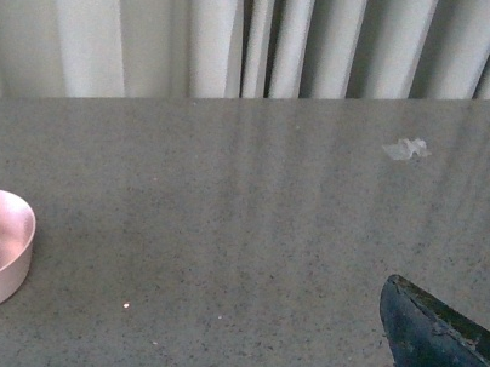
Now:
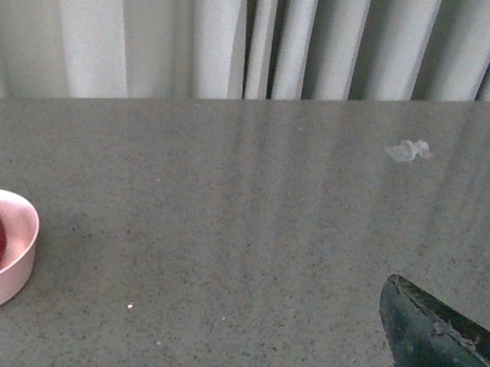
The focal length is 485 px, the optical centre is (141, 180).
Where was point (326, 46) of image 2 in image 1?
[324, 45]
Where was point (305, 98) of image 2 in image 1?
[302, 97]
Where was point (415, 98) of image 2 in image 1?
[413, 96]
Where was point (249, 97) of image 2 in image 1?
[246, 95]
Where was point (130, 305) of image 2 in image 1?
[126, 305]
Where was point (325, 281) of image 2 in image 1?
[322, 280]
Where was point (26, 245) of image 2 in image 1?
[22, 245]
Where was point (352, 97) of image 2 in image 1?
[349, 95]
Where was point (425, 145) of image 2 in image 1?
[422, 144]
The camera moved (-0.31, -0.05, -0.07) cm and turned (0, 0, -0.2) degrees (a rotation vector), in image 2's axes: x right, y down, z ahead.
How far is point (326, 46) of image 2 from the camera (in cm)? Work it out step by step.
Match in image 1: (324, 45)
Lens distortion: small
Corrected for the turn = (324, 45) rotated by (0, 0, 0.2) degrees = (324, 46)
Parallax in x = 324 − 326 = -2 px, too small to triangulate
Estimated depth ≈ 64.4 cm
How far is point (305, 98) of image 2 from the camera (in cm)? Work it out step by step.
Match in image 1: (302, 97)
Lens distortion: small
Corrected for the turn = (302, 97) rotated by (0, 0, 0.2) degrees = (302, 98)
Parallax in x = 302 − 305 = -3 px, too small to triangulate
Estimated depth ≈ 70.2 cm
